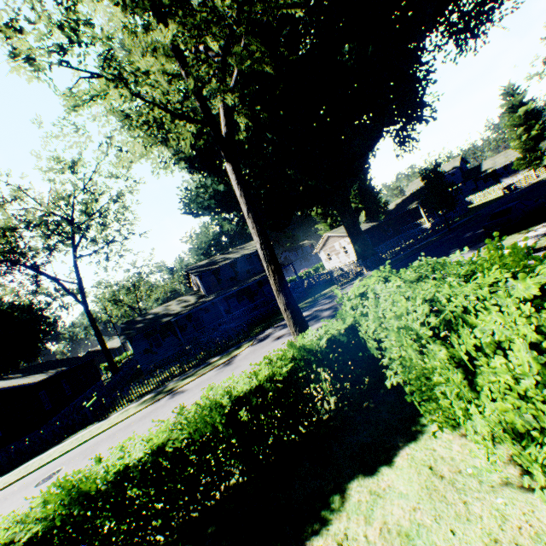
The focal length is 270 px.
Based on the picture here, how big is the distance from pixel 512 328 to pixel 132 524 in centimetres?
695

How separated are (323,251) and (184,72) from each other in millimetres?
42169

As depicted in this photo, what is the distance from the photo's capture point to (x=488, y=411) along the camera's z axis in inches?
139

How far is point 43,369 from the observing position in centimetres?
2783

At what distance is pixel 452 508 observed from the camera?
12.8 feet

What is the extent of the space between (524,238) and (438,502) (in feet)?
13.1

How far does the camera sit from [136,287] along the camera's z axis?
63844mm

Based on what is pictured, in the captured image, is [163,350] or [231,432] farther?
[163,350]

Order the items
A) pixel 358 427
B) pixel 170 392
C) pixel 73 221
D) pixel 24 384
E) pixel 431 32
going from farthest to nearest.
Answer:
pixel 73 221
pixel 431 32
pixel 24 384
pixel 170 392
pixel 358 427

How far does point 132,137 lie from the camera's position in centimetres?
1486

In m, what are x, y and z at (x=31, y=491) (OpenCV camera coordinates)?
(-10.64, 9.66, 12.05)

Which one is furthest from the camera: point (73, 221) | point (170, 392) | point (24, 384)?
point (73, 221)

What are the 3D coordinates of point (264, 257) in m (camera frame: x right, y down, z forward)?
(-0.32, -0.62, 10.80)

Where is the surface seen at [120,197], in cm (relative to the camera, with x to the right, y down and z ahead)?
(-2043, -1013, 3662)

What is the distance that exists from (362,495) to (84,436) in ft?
62.0

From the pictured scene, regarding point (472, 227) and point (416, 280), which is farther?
point (472, 227)

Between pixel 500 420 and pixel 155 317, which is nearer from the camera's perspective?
pixel 500 420

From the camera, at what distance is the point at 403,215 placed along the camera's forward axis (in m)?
46.8

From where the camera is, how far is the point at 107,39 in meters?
7.84

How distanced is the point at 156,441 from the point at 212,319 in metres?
29.5

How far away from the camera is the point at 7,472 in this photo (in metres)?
16.9

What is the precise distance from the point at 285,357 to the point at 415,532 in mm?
3641

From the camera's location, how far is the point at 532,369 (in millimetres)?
2525
